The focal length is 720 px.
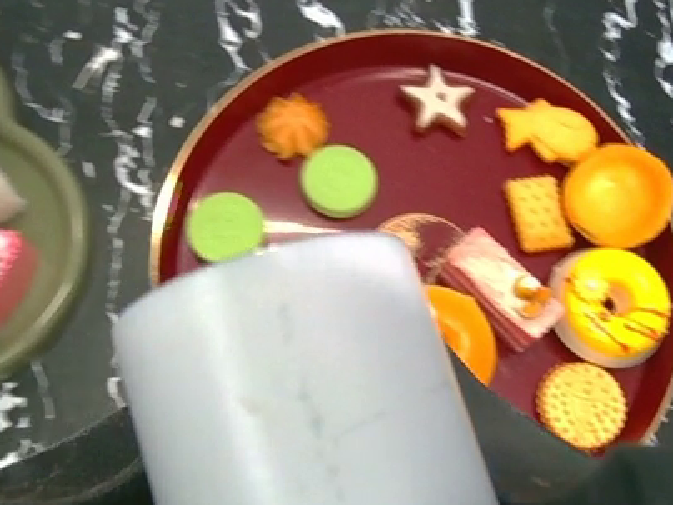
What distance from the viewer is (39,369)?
0.389 feet

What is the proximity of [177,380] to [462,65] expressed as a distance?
418 mm

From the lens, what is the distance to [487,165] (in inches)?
17.72

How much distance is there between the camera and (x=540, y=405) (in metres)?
0.39

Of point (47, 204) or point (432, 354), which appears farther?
point (47, 204)

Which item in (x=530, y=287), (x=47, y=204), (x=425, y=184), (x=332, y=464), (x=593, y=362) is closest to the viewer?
(x=332, y=464)

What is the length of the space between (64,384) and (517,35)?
1.434 feet

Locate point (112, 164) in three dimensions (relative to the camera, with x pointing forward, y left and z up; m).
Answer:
(0.433, 0.132, 0.052)

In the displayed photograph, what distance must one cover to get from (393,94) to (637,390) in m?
0.38

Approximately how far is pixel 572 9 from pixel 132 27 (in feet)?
0.99

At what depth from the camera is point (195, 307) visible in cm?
8.0

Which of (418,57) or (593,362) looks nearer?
(593,362)

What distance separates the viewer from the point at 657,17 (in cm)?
50.8

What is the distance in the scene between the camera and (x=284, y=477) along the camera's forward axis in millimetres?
73

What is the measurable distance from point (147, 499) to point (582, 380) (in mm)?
80

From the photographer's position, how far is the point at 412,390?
8.0 cm

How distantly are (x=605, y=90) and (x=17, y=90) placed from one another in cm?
37.8

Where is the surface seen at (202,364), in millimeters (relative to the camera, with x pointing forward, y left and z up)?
(78, 14, -12)

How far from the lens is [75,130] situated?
1.438ft

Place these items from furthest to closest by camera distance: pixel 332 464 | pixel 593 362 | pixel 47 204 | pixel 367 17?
1. pixel 367 17
2. pixel 47 204
3. pixel 593 362
4. pixel 332 464

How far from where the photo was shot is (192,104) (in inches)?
17.78

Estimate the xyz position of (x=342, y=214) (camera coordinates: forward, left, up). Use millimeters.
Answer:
(424, -4, 22)
